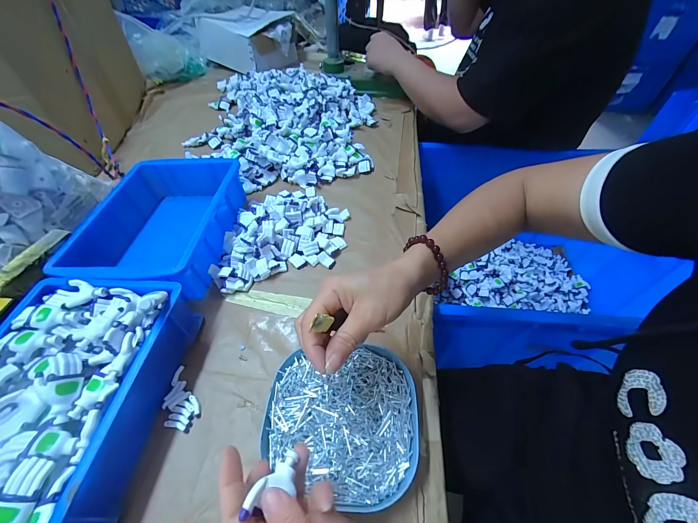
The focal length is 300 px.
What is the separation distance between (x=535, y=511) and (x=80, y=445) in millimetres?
447

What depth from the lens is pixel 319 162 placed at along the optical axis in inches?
23.60

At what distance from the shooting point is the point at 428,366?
1.151ft

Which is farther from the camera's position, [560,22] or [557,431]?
[560,22]

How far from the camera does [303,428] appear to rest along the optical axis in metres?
0.29

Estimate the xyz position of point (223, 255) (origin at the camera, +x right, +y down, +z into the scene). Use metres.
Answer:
(-0.190, -0.009, 0.457)

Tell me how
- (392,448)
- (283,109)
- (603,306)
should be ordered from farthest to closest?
(603,306) > (283,109) > (392,448)

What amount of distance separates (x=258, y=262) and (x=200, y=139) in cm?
46.8

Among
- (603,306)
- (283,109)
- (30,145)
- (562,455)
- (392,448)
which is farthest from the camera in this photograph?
(603,306)

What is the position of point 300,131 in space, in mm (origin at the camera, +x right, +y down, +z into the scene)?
(-101, -270, 630)

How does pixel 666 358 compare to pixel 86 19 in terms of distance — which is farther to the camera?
pixel 86 19

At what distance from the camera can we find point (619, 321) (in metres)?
0.45

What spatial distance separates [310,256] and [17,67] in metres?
0.64

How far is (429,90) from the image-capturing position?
27.58 inches

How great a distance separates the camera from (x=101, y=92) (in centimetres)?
73.8

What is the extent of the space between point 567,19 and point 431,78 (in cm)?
26.6

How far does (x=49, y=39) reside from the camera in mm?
614

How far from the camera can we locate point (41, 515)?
218 millimetres

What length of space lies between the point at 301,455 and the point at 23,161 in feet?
1.70

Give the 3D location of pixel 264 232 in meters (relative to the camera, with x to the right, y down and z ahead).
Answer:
(-0.125, -0.043, 0.447)

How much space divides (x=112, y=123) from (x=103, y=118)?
3.4 centimetres

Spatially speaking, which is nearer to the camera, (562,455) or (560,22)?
(562,455)

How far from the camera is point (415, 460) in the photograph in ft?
0.89
